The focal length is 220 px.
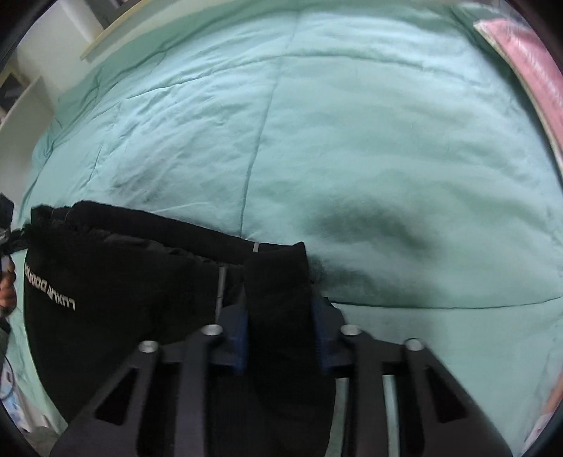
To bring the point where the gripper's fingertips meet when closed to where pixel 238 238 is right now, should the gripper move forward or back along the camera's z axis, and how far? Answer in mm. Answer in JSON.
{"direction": "forward", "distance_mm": 26}

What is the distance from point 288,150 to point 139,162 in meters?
0.192

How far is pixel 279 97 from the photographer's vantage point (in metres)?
0.194

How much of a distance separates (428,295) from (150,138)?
13.24 inches

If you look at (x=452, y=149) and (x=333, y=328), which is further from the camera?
(x=452, y=149)

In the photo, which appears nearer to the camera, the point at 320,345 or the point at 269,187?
the point at 320,345

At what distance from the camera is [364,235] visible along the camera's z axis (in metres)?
0.133

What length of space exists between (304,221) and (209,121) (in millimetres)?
162

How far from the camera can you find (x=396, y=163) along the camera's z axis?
142 mm

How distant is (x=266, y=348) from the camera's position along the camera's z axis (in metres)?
0.100

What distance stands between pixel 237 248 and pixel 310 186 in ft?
0.226

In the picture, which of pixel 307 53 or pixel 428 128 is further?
pixel 307 53

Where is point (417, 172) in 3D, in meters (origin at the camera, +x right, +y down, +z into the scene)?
(0.105, -0.048, 0.135)

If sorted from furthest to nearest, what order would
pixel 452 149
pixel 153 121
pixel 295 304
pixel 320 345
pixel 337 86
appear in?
pixel 153 121 > pixel 337 86 > pixel 452 149 > pixel 295 304 > pixel 320 345

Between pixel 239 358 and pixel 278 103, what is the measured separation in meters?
0.217

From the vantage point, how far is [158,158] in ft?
0.697

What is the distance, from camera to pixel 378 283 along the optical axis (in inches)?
4.78

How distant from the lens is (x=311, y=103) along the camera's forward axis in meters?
0.181

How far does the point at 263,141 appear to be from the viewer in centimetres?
17.9

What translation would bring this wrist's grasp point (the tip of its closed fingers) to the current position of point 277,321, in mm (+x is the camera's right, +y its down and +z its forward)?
(-2, 5, -29)

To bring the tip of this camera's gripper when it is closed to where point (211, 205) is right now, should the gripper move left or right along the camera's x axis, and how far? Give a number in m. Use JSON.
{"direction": "left", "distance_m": 0.056}

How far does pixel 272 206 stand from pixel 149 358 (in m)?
0.125

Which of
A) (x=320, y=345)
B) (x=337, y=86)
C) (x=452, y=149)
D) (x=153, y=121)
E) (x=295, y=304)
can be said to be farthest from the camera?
(x=153, y=121)

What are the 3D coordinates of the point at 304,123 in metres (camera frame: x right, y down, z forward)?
(0.023, -0.099, 0.175)

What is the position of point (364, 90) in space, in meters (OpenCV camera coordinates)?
(0.087, -0.146, 0.172)

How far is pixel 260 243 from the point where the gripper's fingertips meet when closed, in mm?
39

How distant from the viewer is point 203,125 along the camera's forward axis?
209 millimetres
